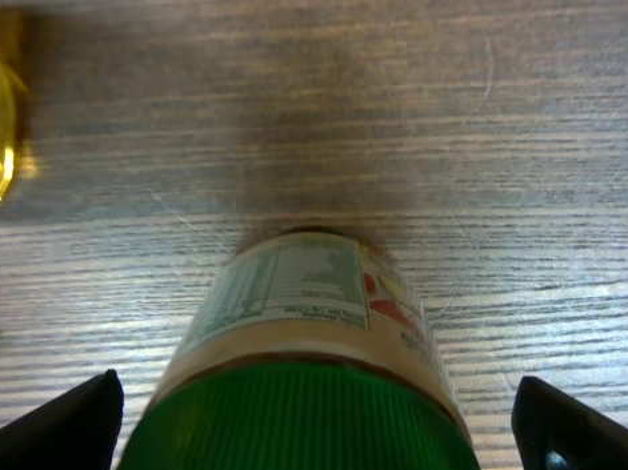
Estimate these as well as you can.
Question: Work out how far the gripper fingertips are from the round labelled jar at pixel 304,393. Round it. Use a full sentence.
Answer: Distance from the claw tips to the round labelled jar at pixel 304,393 is estimated at 0.03 m.

